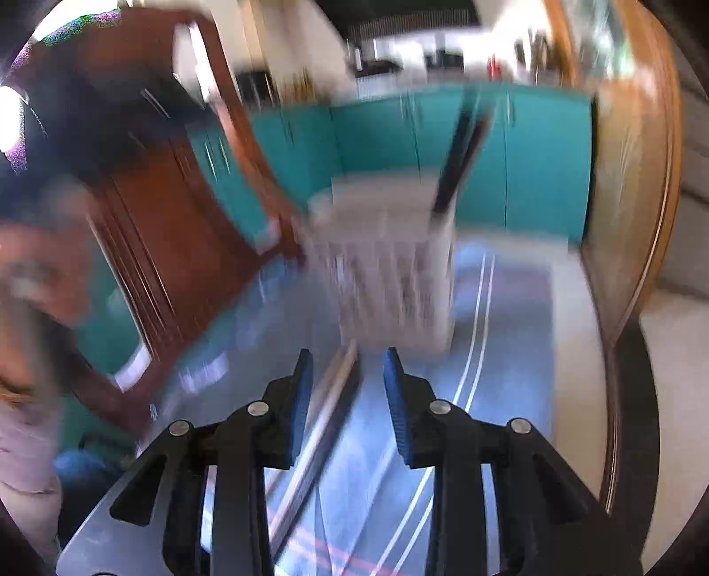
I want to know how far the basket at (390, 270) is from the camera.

0.237 m

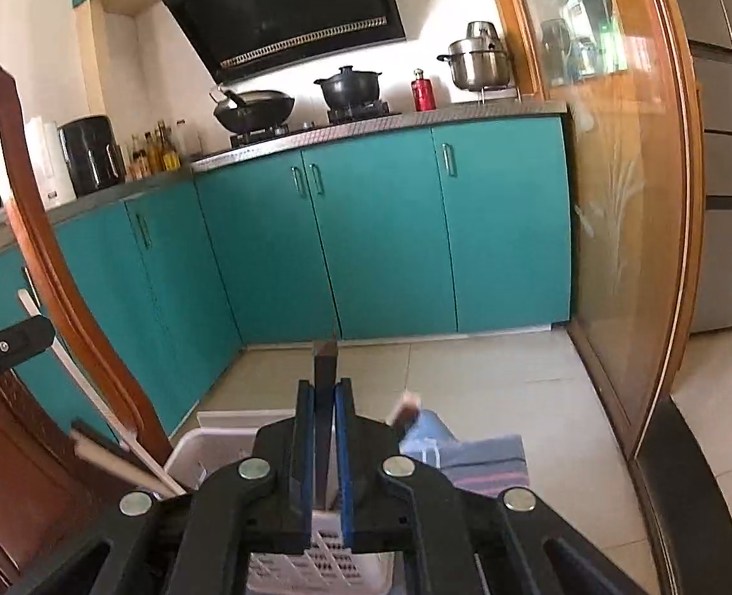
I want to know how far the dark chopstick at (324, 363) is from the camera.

0.125 m

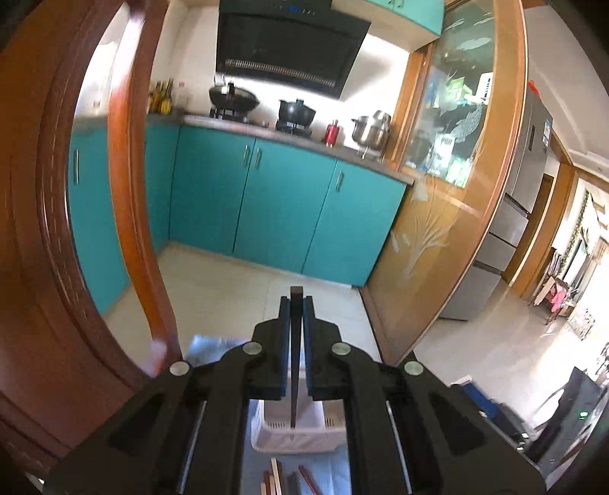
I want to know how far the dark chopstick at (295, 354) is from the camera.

0.125 m

